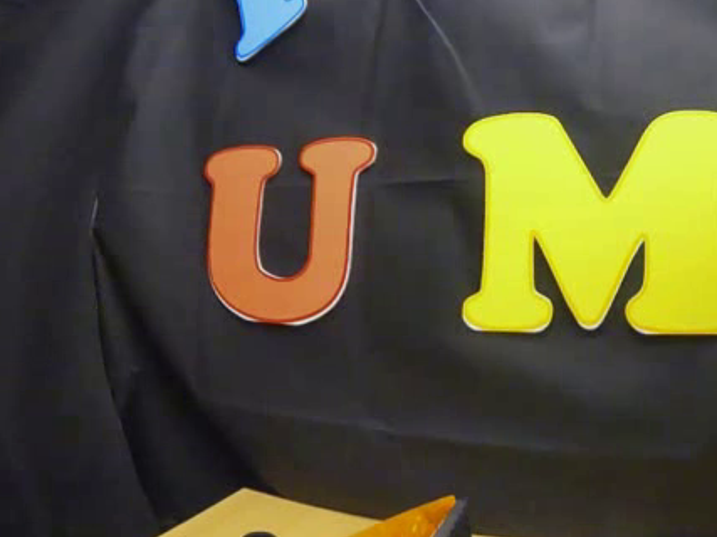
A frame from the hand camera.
measured depth of the surface at (x=328, y=81) (mm):
743
depth of the surface at (x=387, y=442) (mm):
682
camera range to the surface at (x=645, y=423) (mm):
517
range offset the surface at (x=395, y=433) behind the surface at (x=595, y=457) (mm):
127
the surface at (x=514, y=252) z distance from camera (mm):
595
